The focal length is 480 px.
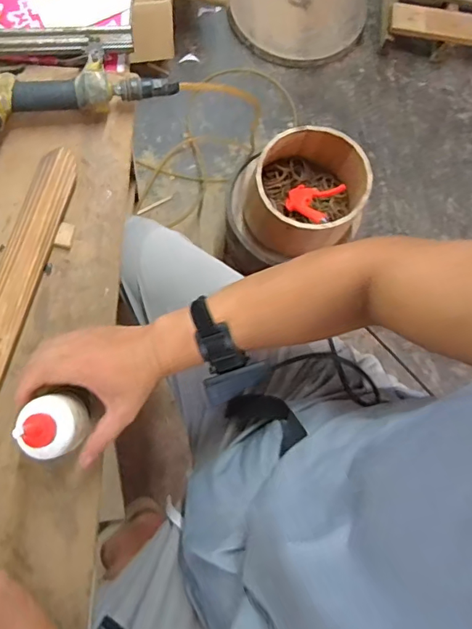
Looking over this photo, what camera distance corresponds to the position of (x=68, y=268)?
1.765 ft

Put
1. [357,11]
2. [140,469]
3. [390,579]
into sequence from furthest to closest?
[357,11] > [140,469] > [390,579]

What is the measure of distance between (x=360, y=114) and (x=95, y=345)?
1.087 metres

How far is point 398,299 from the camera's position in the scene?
1.285ft

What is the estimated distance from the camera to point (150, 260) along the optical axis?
1.927 feet

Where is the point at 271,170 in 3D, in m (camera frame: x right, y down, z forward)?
(0.069, -0.303, 0.981)

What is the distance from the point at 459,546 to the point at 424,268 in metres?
0.178

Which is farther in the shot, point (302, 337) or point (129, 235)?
point (129, 235)

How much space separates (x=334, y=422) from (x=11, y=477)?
34.1cm

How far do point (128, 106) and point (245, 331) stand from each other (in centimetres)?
34.1

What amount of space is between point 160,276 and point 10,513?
0.309m

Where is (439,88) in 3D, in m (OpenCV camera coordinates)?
(0.536, -0.613, 1.311)

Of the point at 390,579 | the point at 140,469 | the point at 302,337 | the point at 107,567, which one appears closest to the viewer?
the point at 390,579

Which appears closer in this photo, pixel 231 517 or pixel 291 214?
pixel 231 517

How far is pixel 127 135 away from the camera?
578 millimetres

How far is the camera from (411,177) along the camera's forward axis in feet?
4.249

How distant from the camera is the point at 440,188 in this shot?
51.66 inches

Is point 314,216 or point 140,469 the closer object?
point 314,216

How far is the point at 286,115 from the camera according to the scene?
4.172ft

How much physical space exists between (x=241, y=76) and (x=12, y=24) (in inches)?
31.72

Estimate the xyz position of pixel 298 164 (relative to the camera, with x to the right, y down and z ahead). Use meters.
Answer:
(0.126, -0.318, 0.993)

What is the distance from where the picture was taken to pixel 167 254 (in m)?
0.602

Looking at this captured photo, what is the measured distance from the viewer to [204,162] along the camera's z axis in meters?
1.226
